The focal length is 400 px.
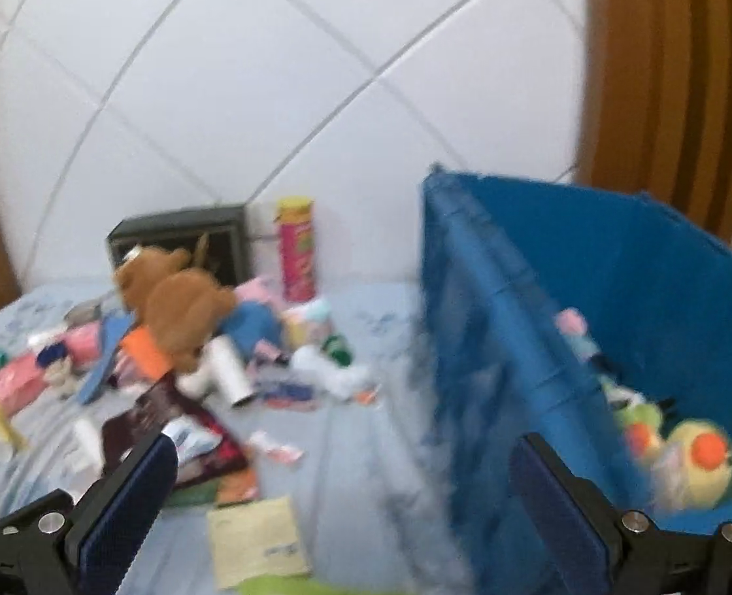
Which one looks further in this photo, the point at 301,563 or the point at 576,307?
the point at 576,307

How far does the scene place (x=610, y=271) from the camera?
63.6cm

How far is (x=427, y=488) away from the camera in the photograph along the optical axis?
418mm

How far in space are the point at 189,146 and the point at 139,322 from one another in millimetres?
411

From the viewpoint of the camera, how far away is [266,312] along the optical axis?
23.35 inches

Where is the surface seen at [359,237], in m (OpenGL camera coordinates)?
(-0.013, 0.129, -0.863)

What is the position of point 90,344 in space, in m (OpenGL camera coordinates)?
(-0.440, -0.070, -0.534)

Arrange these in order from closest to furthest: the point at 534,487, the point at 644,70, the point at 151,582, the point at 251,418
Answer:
1. the point at 534,487
2. the point at 151,582
3. the point at 251,418
4. the point at 644,70

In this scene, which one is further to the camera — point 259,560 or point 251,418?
point 251,418

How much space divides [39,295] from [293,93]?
74.6cm

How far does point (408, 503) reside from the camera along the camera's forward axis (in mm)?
403

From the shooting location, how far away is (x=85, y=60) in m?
0.601

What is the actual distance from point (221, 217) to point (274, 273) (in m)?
0.199

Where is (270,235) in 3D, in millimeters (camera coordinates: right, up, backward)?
(-205, 136, -851)

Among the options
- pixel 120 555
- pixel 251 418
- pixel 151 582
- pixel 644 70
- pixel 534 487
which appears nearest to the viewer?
pixel 120 555

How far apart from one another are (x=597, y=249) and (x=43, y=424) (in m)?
0.944

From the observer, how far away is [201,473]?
1.304 ft

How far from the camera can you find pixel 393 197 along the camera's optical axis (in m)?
0.817

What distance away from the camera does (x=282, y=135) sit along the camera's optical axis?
2.432 ft

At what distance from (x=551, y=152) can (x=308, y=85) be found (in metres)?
0.519

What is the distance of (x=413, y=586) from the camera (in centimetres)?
31.9

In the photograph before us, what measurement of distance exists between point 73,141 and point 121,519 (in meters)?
0.970

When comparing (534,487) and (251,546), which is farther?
(251,546)
